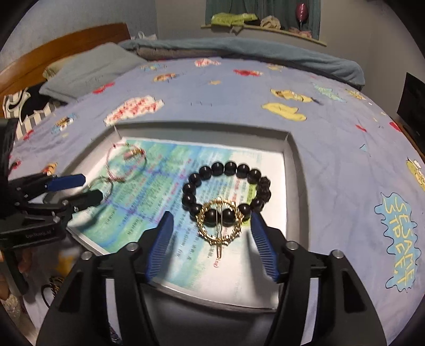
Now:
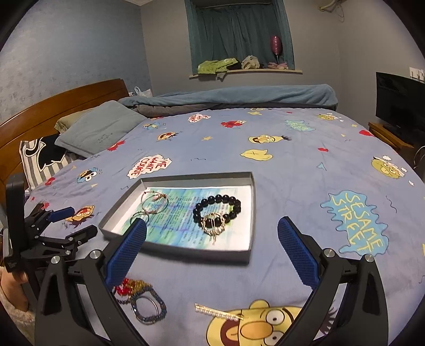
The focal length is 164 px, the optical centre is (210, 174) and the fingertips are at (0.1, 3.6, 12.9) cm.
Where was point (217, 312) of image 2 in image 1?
out of view
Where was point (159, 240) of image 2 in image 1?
[120, 237]
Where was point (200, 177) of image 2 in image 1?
[202, 128]
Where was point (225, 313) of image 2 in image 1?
out of view
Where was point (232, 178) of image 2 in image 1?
[255, 136]
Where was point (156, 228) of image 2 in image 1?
[118, 210]
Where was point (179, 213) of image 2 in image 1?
[160, 186]
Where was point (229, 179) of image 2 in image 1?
[251, 137]
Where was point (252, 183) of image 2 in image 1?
[291, 150]
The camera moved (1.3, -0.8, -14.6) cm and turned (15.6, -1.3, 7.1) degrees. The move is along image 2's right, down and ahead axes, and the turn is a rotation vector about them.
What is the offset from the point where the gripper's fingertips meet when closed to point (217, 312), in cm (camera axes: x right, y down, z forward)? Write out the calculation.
Match in image 1: out of view, so can't triangulate
Depth by eye ≈ 14.9 cm
Right of the camera ≈ 0.9 cm
Down from the camera ≈ 16.9 cm
From the fingertips = (right, down, depth) - fingertips = (0.9, 16.9, 14.9) - (0.1, 3.6, 12.9) = (0.8, 13.3, 2.0) cm
If I closed now, would that point be between the fingertips? no
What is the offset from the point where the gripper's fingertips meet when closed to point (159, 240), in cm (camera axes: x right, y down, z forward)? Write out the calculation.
Match in image 1: (120, 237)
Lens distortion: noticeable, but triangulation still works here
With the camera's turn undone = (120, 237) rotated by (-15.6, 1.3, -7.1) degrees = (123, 308)
Disparity in y = 308 - 240 = 68 px
Pixels from centre = 308 - 174 = 134 px
Depth = (focal length * move down - pixels from centre * move ahead) / disparity = (164 * (-0.8) - 134 * (-14.6)) / 68 = (-131.2 - (-1956.4)) / 68 = 1825.2 / 68 = 26.8 cm
Right of the camera ≈ -9.1 cm
Down from the camera ≈ 11.9 cm
From the fingertips = (right, down, depth) - fingertips = (-9.1, 11.9, 26.8) - (0.1, 3.6, 12.9) = (-9.2, 8.3, 13.9) cm
If I closed now, would that point be between the fingertips? no
